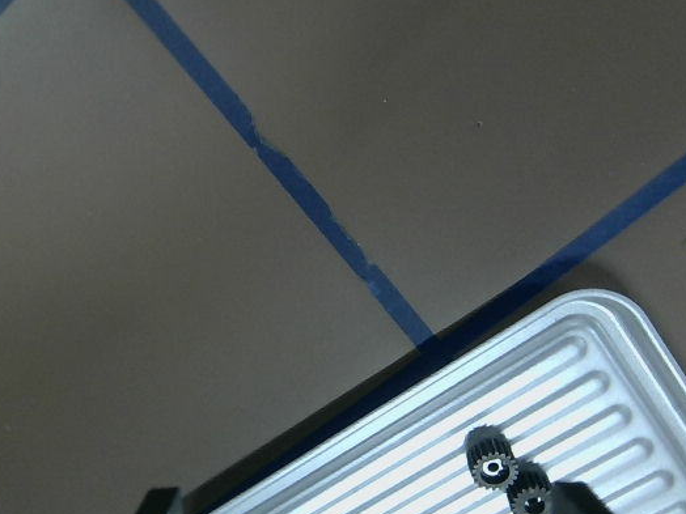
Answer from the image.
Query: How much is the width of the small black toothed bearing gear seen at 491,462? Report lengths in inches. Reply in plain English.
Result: The small black toothed bearing gear seen at 491,462 is approximately 0.8 inches in width.
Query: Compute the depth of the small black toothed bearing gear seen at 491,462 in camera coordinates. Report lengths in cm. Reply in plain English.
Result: The estimated depth of the small black toothed bearing gear seen at 491,462 from the camera is 28.0 centimetres.
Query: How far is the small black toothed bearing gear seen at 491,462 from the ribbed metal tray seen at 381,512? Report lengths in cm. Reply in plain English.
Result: Measured in 3D, the distance from the small black toothed bearing gear seen at 491,462 to the ribbed metal tray seen at 381,512 is 6.0 centimetres.
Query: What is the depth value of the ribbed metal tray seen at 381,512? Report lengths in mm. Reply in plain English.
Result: Seen from the camera, the ribbed metal tray seen at 381,512 lies at a depth of 296 millimetres.
